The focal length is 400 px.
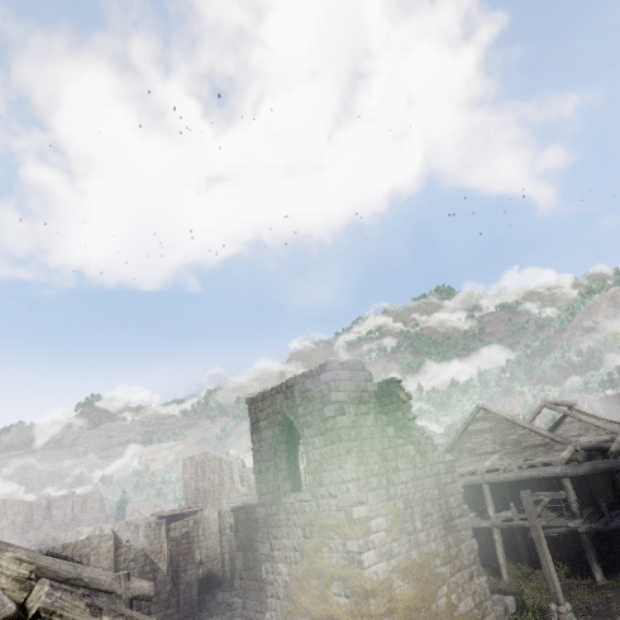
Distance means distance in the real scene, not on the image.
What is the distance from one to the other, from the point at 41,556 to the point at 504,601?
55.2 ft

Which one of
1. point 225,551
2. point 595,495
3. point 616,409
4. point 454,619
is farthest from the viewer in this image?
point 616,409

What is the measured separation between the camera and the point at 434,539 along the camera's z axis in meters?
13.8

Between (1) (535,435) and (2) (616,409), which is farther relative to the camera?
(2) (616,409)

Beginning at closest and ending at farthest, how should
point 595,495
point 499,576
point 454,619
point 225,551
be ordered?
1. point 454,619
2. point 595,495
3. point 499,576
4. point 225,551

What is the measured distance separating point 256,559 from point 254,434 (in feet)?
20.8

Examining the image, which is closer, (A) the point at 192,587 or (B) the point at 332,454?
(B) the point at 332,454

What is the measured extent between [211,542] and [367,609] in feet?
89.7

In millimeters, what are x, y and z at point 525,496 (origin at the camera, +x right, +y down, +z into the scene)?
(7853, 6933, 13966)

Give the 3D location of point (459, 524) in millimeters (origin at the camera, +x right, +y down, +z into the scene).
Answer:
(5784, 8405, 14845)

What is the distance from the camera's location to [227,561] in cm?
3461

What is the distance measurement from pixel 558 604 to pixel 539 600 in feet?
12.2

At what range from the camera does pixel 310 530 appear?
1385cm

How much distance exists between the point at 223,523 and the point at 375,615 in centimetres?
2834

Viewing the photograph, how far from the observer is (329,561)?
12.9m

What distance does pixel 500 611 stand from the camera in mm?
14869

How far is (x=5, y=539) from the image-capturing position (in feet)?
200

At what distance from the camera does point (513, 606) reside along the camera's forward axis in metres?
15.5

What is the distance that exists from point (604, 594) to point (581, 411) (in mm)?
20029

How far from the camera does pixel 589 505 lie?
62.5 ft

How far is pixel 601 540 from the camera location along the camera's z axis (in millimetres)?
18378

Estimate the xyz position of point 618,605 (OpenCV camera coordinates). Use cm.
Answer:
(1154, 1121, 1401)

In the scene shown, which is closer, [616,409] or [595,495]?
[595,495]
